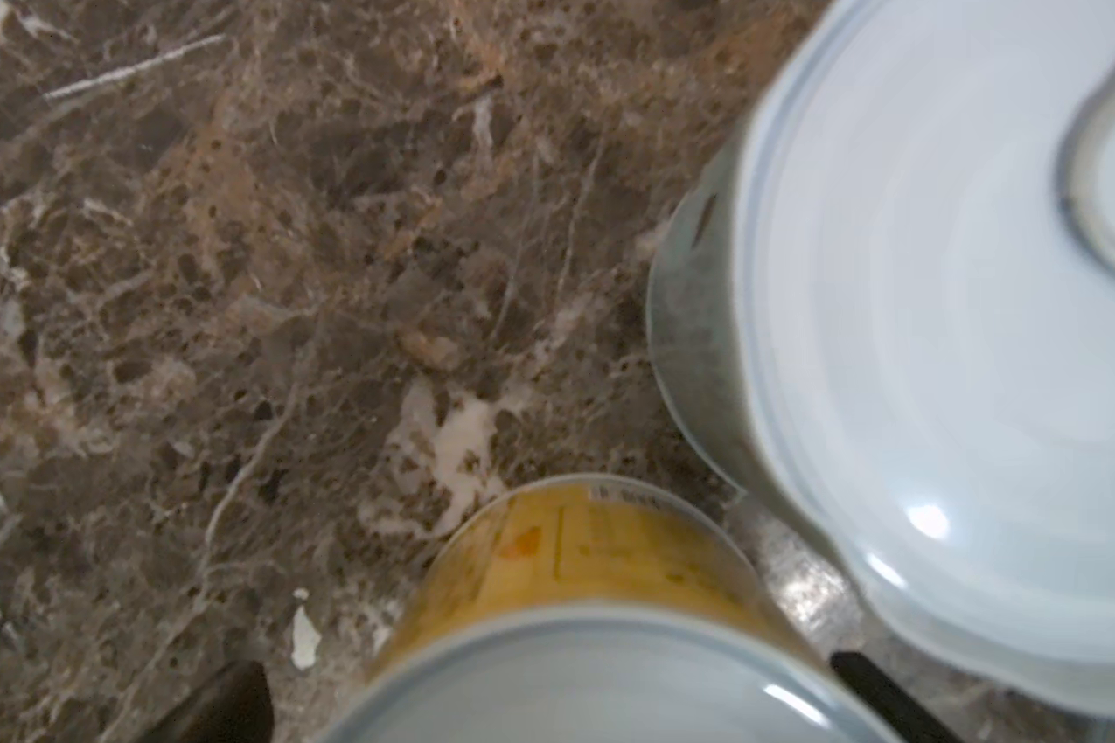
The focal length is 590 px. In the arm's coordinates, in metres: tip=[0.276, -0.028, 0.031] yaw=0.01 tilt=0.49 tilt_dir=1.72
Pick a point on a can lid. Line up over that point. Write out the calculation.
Can lid: pixel (1080, 447)
Where the gripper would land: (547, 625)
Gap right in the picture ≈ 0.053 m
Gap up in the picture ≈ 0.042 m
Picture right, in the arm's axes = (cos(yaw), sin(yaw)) = (cos(0.01), sin(0.01)) = (1.000, 0.010)
Picture up, in the arm's axes = (-sin(yaw), cos(yaw)) = (-0.010, 1.000)
Move = gap right × picture right + gap up × picture up = 0.053 × (1.000, 0.010) + 0.042 × (-0.010, 1.000) = (0.053, 0.043) m
New position = tip + move = (0.276, -0.028) + (0.053, 0.043) = (0.329, 0.015) m
Distance to move = √(0.053² + 0.043²) = 0.068 m
Already lined up (within 0.02 m)? 0.068 ≥ 0.02, so no
